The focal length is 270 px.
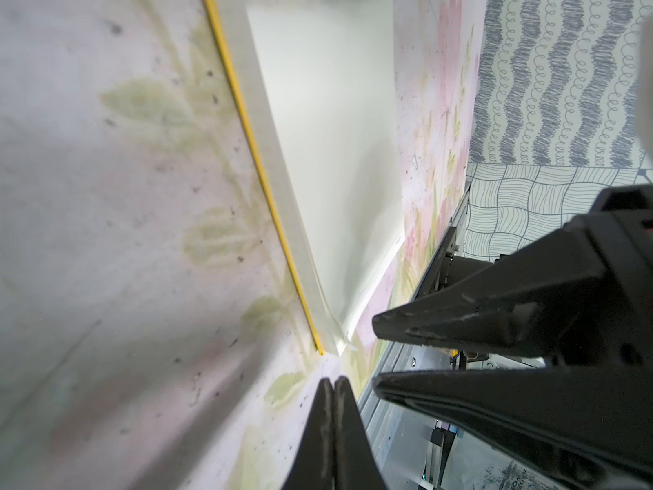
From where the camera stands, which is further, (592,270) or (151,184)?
(592,270)

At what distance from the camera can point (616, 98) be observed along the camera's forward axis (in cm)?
43.5

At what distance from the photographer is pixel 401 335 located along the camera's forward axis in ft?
0.390

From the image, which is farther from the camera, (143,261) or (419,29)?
(419,29)

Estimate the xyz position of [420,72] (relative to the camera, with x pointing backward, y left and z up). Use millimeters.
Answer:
(-200, -70, 120)

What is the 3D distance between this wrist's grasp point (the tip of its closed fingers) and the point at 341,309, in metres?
0.037

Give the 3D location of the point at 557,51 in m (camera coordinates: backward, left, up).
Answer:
(-0.448, -0.393, 0.307)

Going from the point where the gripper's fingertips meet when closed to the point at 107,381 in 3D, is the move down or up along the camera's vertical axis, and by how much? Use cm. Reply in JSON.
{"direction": "up", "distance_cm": 2.1}

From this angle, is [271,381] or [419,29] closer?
[271,381]

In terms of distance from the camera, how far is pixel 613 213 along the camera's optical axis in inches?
3.62

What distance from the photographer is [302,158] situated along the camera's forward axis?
9.0 cm

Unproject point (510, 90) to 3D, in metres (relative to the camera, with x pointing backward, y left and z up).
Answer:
(-0.500, -0.346, 0.273)

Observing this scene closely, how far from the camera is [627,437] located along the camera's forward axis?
0.063 m

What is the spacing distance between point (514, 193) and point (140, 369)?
677 mm

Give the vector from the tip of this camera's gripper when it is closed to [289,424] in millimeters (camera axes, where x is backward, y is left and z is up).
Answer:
(-30, 19, -27)

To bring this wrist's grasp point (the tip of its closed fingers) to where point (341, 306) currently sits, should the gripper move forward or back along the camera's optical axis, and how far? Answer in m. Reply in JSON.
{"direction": "forward", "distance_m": 0.030}

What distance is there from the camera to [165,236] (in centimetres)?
6.5

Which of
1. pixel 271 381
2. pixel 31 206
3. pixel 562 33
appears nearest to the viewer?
pixel 31 206

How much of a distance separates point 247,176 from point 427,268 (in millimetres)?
302

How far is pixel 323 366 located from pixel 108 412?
3.84 inches

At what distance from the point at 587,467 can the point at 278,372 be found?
0.107 m

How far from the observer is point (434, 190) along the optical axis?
0.303 metres

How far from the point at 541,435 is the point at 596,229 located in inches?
2.55

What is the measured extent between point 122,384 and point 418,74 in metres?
0.227

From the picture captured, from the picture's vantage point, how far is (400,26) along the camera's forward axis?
6.10 inches

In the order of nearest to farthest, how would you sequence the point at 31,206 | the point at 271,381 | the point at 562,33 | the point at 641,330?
the point at 31,206
the point at 641,330
the point at 271,381
the point at 562,33

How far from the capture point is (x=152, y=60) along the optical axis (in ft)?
0.185
